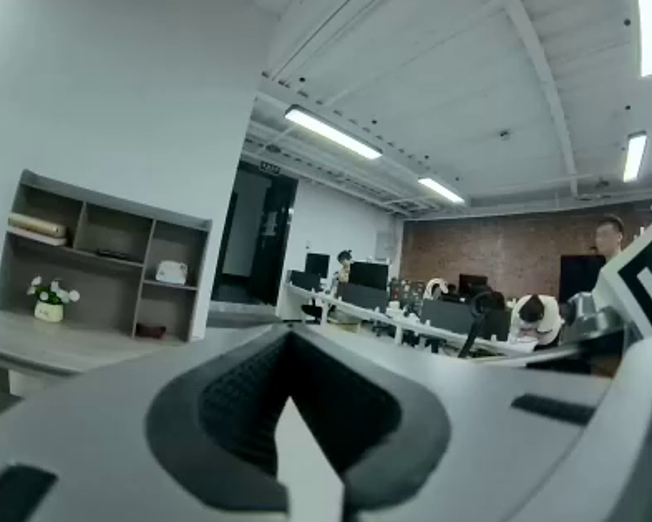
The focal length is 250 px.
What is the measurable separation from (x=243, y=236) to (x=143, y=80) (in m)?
4.046

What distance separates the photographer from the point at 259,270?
4.712m

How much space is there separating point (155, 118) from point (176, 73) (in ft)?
0.971

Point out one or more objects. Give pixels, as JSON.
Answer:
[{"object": "desk", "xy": [45, 343]}]

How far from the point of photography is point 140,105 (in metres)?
0.848

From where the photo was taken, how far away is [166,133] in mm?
958

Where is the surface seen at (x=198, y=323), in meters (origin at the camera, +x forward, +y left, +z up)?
(1.178, 0.630, -0.341)

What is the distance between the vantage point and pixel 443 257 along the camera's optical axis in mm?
5306

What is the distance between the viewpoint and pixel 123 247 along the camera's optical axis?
0.913 metres

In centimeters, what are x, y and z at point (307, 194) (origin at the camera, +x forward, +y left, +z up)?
(457.5, 32.8, 123.8)

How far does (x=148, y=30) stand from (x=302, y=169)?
3355 millimetres

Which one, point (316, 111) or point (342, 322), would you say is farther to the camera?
point (342, 322)

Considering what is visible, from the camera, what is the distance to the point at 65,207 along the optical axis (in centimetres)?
71.7

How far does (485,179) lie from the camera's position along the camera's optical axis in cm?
372.3

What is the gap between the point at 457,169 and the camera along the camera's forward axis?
3.551 m

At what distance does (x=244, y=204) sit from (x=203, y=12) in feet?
12.876

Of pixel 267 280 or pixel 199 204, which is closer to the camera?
pixel 199 204

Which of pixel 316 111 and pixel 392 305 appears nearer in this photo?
pixel 316 111
